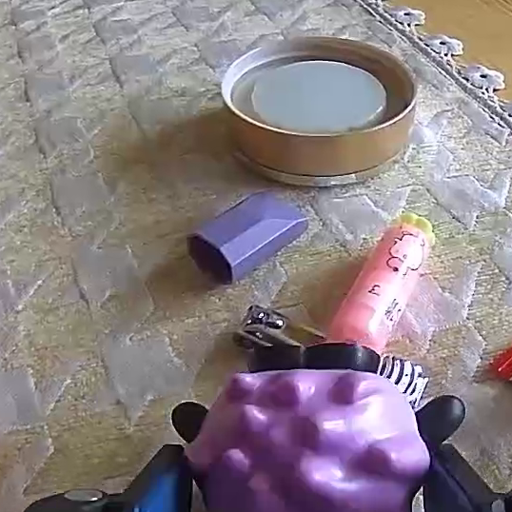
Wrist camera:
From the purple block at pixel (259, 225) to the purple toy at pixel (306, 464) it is 4.4 inches.
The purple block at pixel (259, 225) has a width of 0.8 inches.
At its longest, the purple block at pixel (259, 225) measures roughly 1.5 inches.
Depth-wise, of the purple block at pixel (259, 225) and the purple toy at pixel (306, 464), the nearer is the purple toy.
